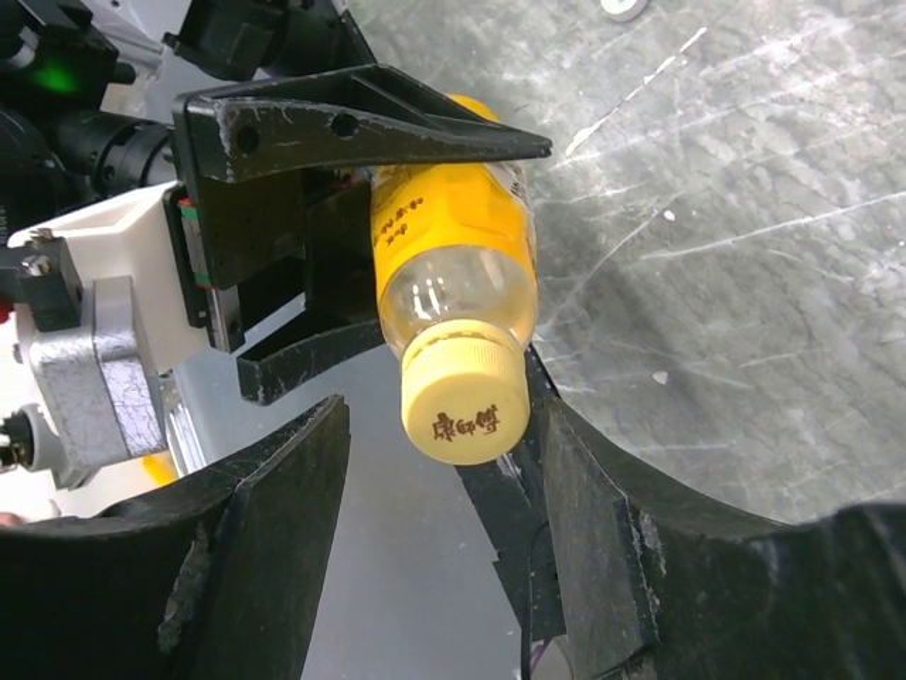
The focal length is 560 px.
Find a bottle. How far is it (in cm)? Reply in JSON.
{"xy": [450, 225], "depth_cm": 16.2}
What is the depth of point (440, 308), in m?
0.15
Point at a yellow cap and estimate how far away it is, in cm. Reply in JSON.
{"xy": [467, 407], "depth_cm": 12.5}
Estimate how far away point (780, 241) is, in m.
0.33
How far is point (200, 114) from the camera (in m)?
0.15
